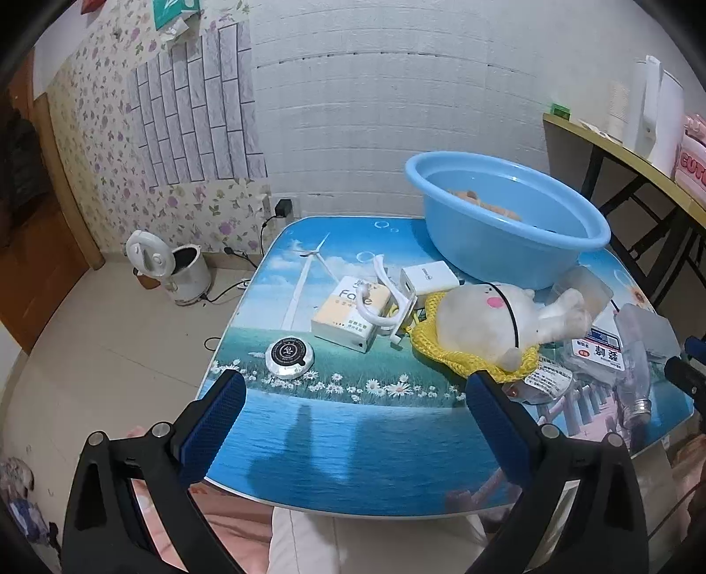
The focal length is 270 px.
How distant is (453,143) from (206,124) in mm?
830

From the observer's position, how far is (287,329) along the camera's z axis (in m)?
0.232

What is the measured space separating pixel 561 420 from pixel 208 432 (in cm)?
22.8

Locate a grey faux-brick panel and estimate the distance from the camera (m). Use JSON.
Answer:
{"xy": [199, 111], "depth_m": 0.675}

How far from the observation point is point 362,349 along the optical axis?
0.207m

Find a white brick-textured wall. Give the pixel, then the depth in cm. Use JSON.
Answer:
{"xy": [397, 102], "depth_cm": 61.4}

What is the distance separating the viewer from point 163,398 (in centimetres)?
72.1

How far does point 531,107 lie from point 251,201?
1007 mm

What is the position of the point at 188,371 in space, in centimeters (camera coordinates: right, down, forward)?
(-58.7, 27.3, 80.3)

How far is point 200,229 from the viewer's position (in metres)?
1.059

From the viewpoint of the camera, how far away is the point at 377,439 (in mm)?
157

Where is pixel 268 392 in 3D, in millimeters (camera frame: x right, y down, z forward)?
(-64, 73, 185)

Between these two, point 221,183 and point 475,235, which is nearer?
point 475,235

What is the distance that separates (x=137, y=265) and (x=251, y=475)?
0.986 m

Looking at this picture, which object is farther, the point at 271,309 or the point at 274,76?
the point at 274,76

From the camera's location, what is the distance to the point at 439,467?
0.139 metres

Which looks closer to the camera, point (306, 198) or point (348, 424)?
point (348, 424)

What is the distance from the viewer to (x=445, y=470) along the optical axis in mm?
137

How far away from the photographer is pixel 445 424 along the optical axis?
16.2cm

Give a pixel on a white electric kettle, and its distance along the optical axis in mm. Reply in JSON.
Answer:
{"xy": [170, 274], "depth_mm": 841}
